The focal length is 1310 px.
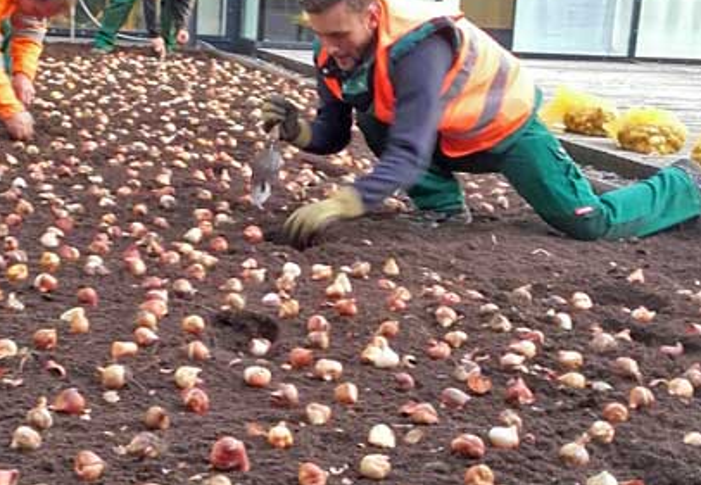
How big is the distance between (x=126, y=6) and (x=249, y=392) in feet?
26.3

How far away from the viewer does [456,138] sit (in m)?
4.47

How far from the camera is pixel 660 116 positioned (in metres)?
7.01

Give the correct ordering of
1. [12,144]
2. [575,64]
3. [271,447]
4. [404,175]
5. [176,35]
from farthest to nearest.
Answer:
[575,64]
[176,35]
[12,144]
[404,175]
[271,447]

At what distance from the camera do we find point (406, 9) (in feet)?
13.5

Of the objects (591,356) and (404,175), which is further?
(404,175)

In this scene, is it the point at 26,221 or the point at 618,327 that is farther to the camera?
the point at 26,221

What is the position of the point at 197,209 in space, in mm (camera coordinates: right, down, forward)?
(-567, -122, 4828)

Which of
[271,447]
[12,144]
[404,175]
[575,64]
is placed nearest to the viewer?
[271,447]

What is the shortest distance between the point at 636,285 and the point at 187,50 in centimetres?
815

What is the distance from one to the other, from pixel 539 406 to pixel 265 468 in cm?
74

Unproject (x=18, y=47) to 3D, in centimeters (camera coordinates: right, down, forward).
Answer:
(-162, -95, 631)

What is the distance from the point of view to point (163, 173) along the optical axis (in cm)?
550

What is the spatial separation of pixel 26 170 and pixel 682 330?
9.85 ft

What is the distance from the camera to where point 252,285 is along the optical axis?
3824mm

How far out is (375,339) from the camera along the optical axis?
10.7 ft

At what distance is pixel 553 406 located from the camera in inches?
117

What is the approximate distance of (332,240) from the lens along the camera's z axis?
435 centimetres

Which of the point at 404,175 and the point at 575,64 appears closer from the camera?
the point at 404,175

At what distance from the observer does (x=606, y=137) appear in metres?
7.59

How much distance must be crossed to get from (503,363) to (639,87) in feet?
26.3

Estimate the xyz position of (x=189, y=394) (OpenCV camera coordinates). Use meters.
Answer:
(-0.35, 0.33, 2.81)

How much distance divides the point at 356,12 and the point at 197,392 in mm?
1550
